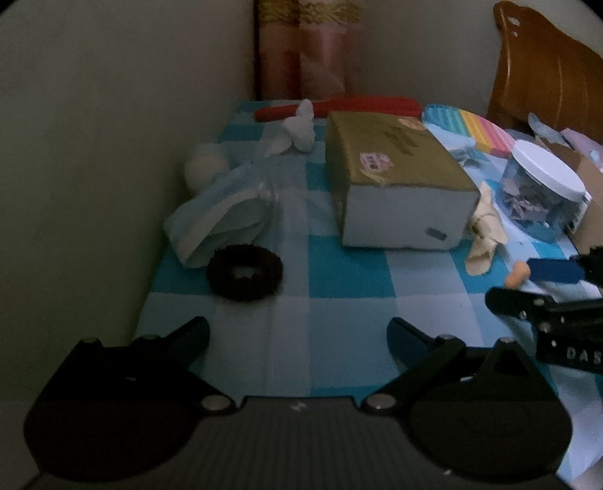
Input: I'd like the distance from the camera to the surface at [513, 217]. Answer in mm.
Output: around 220 mm
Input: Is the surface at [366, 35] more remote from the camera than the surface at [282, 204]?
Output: yep
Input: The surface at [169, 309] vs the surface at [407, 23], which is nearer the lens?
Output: the surface at [169, 309]
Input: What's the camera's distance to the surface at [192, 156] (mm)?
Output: around 212 mm
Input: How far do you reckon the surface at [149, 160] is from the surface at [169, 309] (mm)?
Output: around 102 mm
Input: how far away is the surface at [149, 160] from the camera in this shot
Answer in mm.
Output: around 168 mm
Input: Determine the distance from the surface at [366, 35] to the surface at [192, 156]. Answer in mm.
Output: around 1023 mm
